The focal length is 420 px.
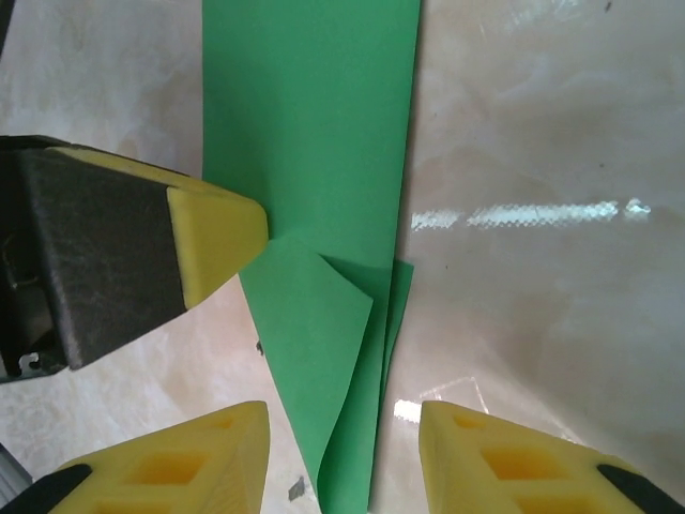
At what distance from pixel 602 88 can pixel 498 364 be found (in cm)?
6.6

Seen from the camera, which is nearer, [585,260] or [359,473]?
[585,260]

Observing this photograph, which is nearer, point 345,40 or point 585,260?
point 585,260

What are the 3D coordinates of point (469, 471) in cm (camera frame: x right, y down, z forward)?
(1.9, 3.1, 6.2)

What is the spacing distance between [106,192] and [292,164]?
0.058 meters

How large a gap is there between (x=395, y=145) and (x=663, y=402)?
0.278 ft

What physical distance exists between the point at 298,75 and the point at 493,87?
0.064 metres

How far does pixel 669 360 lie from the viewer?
0.083 meters

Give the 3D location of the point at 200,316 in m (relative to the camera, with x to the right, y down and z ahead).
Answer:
(-0.064, 0.025, 0.188)

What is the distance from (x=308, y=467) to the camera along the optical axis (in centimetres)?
15.4

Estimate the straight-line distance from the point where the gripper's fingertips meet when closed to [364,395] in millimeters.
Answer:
41

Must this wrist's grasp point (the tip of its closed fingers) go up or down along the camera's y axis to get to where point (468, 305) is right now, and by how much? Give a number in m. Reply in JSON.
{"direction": "up", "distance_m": 0.024}

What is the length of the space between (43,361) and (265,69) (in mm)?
111

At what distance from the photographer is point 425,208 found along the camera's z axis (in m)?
0.112

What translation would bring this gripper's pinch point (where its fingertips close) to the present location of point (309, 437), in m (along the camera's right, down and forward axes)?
(-0.013, 0.028, 0.058)

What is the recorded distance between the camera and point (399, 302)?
12.1 cm

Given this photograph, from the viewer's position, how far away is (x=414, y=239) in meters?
0.115

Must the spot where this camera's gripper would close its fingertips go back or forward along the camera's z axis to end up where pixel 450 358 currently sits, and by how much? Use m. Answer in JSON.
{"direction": "forward", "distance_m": 0.020}

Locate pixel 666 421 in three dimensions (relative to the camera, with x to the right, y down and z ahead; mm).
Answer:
(66, 33, 85)

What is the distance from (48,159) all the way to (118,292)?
35 mm

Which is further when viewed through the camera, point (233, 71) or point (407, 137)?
point (233, 71)

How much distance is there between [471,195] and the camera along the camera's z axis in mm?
104

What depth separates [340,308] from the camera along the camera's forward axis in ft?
0.442

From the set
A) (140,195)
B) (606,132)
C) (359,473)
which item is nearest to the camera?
(606,132)

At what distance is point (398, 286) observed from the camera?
0.120 metres

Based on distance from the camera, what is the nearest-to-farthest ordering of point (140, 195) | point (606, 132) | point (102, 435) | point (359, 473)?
point (606, 132)
point (140, 195)
point (359, 473)
point (102, 435)

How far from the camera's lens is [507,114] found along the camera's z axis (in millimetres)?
96
